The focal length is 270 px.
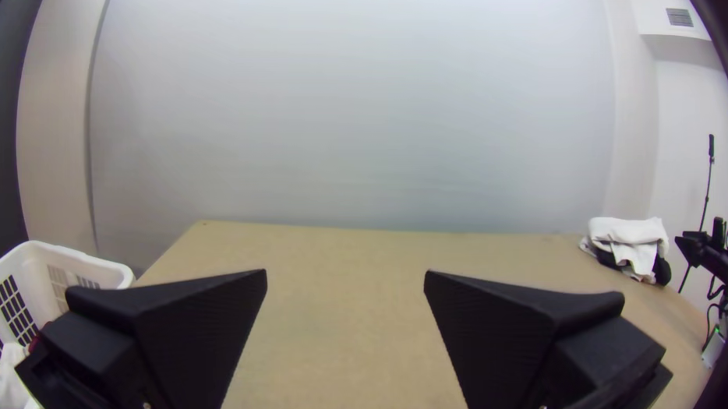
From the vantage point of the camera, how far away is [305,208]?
0.583 meters

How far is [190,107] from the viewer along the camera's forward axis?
0.464 metres

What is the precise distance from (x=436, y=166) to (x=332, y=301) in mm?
447

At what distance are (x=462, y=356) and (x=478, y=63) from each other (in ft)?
2.263

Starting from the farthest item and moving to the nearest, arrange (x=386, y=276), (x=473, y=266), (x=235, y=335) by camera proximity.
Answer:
(x=473, y=266) > (x=386, y=276) > (x=235, y=335)

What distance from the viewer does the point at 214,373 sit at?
5.9 cm

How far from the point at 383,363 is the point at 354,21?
60.6 cm

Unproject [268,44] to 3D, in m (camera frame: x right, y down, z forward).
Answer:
(-0.193, -0.337, 0.465)

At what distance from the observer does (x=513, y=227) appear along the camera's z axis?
0.745 m

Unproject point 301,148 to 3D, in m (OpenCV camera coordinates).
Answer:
(-0.131, -0.119, 0.546)

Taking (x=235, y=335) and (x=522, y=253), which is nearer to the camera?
(x=235, y=335)

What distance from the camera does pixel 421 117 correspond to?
0.582 metres

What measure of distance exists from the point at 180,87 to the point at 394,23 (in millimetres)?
494

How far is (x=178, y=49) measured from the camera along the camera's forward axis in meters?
0.415

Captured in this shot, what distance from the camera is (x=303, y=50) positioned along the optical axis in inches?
19.11

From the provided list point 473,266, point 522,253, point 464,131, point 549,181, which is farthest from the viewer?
point 549,181

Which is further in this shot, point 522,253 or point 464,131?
point 464,131

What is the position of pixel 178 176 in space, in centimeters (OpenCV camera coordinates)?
(-41.3, -6.6, 49.8)

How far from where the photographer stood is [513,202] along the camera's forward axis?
71.7 cm

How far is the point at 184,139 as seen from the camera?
479 mm

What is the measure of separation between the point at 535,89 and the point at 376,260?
695 millimetres

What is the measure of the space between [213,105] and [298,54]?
210mm

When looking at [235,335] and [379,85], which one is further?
[379,85]
